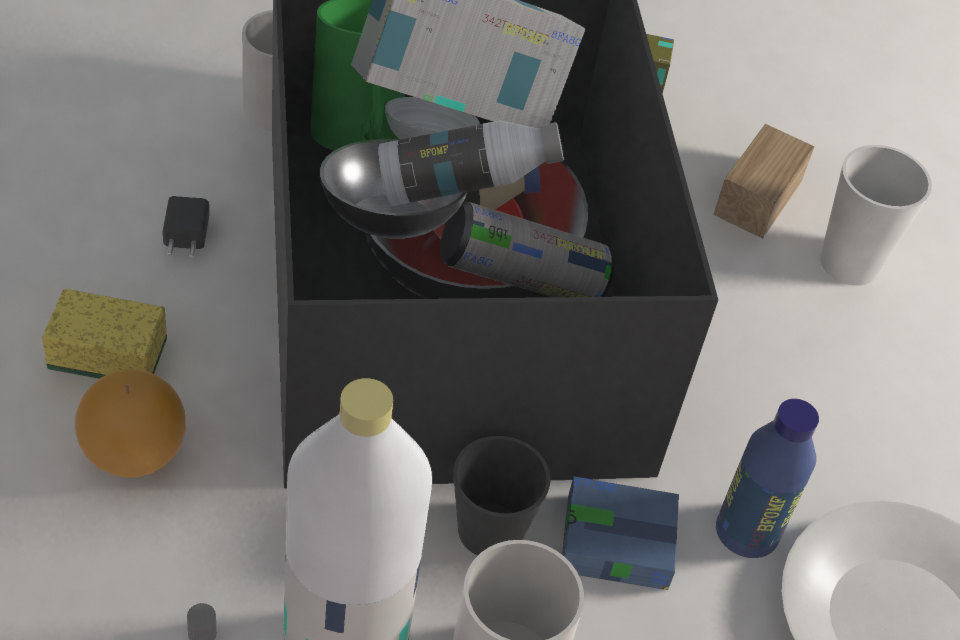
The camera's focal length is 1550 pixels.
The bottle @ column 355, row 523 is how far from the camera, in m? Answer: approx. 0.91 m
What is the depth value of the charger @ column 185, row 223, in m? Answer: approx. 1.35 m
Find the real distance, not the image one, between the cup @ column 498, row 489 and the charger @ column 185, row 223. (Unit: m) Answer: approx. 0.37 m
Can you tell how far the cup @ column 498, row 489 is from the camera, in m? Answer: approx. 1.21 m
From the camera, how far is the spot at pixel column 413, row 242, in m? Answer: approx. 1.38 m
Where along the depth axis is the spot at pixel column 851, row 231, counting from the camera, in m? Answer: approx. 1.37 m
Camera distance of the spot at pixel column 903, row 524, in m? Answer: approx. 1.23 m
